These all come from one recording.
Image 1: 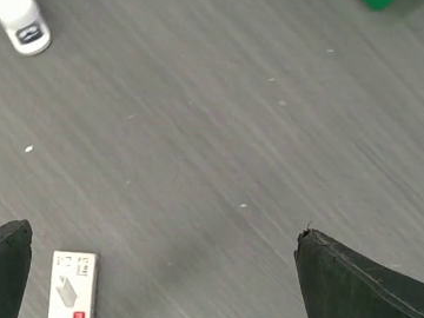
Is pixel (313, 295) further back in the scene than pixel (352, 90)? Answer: No
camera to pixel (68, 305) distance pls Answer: About 31.3 centimetres
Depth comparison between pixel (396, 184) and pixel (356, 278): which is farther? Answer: Pixel (396, 184)
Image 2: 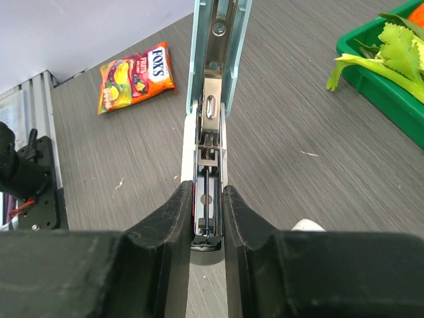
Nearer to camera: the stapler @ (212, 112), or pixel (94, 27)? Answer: The stapler @ (212, 112)
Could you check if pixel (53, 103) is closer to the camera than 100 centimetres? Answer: Yes
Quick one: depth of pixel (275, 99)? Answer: About 41.3 centimetres
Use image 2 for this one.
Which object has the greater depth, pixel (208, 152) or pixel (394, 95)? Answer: Pixel (394, 95)
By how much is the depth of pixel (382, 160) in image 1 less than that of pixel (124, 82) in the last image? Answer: 9.6 centimetres
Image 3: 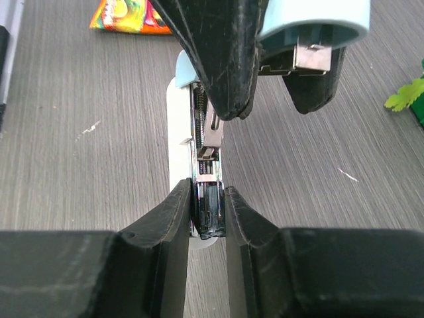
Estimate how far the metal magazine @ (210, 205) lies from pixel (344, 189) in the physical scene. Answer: About 19.9 centimetres
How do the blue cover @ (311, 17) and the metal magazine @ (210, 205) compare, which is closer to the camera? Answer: The blue cover
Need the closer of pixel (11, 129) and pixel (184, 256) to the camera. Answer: Pixel (184, 256)
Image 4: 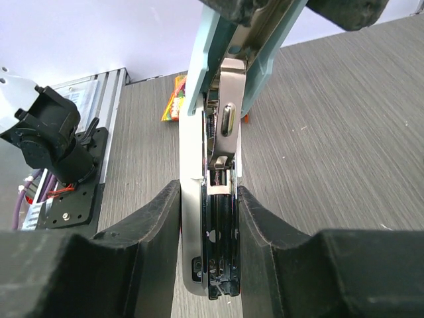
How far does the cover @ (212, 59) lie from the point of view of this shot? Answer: About 11.0 centimetres
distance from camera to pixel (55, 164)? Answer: About 36.8 centimetres
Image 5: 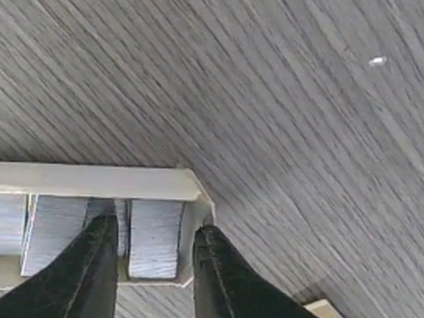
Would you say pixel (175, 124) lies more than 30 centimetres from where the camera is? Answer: No
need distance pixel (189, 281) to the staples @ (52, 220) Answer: About 4.3 centimetres
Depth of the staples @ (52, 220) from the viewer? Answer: About 14.5 centimetres
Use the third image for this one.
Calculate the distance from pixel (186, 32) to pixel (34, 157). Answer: About 26.6 centimetres
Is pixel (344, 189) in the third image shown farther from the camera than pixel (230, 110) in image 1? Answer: No
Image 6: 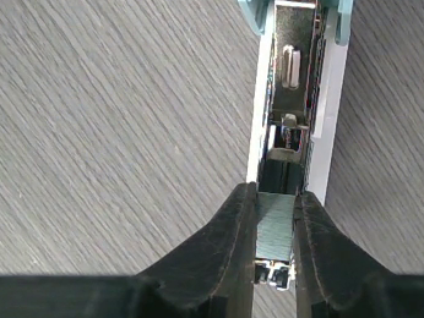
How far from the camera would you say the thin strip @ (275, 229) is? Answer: About 15.7 centimetres
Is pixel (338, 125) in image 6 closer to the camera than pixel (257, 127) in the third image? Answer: Yes
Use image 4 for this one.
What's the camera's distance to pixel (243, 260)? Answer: About 10.8 centimetres
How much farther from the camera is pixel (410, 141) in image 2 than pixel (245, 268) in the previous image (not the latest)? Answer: 22.2 centimetres
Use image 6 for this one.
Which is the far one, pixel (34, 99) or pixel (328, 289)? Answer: Pixel (34, 99)
